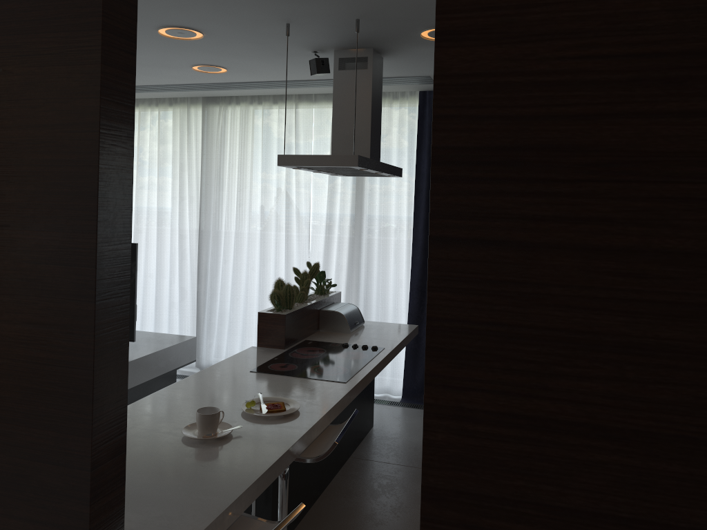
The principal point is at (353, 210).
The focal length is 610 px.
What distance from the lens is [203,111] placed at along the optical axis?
5661 mm

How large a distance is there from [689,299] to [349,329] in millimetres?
3207

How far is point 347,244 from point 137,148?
2.28 m

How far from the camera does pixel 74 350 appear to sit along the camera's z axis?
1.21m

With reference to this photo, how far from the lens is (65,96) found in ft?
3.99

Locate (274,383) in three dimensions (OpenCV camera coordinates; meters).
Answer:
(-0.37, 0.81, 2.86)

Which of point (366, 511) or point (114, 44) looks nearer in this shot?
point (114, 44)

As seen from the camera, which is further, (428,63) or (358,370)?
(428,63)

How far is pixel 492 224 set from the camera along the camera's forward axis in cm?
98

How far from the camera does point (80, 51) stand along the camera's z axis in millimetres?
1207

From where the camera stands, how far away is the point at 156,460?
1.98m

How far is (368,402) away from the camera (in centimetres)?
428

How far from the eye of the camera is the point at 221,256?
5.64 metres

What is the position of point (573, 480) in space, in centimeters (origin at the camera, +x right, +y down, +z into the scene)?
(34, 42, 94)

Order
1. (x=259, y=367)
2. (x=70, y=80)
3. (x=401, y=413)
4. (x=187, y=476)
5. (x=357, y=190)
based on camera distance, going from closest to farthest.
(x=70, y=80), (x=187, y=476), (x=259, y=367), (x=401, y=413), (x=357, y=190)

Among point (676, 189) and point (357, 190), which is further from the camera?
point (357, 190)

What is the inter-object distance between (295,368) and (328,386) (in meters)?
0.33

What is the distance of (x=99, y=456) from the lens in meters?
1.22

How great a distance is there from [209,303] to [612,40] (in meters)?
5.10

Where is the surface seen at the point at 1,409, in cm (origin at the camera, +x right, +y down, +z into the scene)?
(-73, 41, 127)

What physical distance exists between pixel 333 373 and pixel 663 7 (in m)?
2.48

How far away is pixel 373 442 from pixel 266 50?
2678 millimetres

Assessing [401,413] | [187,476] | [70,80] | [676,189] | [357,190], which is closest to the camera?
[676,189]
